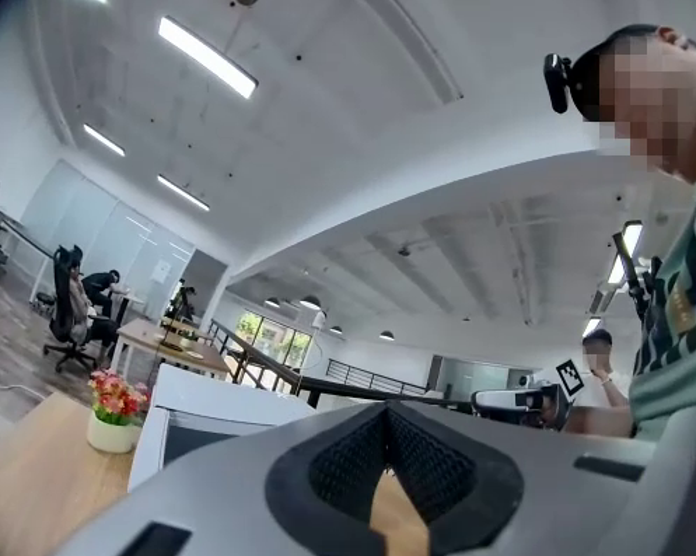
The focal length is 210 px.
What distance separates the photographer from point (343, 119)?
2.268 metres

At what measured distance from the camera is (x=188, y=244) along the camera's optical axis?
4297 mm

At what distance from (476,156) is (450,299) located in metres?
5.148

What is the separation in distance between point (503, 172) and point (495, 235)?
2667mm

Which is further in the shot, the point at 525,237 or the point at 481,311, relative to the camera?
the point at 481,311

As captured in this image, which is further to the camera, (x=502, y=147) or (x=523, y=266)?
(x=523, y=266)

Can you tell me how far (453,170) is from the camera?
40.22 inches

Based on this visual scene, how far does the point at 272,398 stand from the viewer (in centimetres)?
59.5

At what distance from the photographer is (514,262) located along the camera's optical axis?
2758 mm

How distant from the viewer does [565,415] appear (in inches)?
6.84

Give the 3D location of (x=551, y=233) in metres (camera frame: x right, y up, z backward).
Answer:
(2.798, 0.703, -2.162)

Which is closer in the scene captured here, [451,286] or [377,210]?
[377,210]

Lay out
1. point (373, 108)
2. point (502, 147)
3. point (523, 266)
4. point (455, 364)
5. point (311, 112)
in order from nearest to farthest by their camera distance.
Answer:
point (502, 147)
point (373, 108)
point (311, 112)
point (523, 266)
point (455, 364)

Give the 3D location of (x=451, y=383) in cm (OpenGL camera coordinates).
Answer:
(294.9, -305.6, -523.0)

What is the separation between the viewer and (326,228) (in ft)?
5.979

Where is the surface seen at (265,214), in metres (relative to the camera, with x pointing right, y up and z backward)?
(-1.928, 1.465, -4.817)

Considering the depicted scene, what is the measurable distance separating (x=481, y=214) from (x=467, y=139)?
1.962 meters

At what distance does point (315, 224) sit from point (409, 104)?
159.6 centimetres

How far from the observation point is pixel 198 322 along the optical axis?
15.106ft

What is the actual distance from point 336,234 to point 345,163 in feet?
5.375

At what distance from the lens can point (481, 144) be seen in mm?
969

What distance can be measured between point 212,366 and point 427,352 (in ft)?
18.449

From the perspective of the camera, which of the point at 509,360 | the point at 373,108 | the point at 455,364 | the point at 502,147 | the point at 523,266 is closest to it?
the point at 502,147
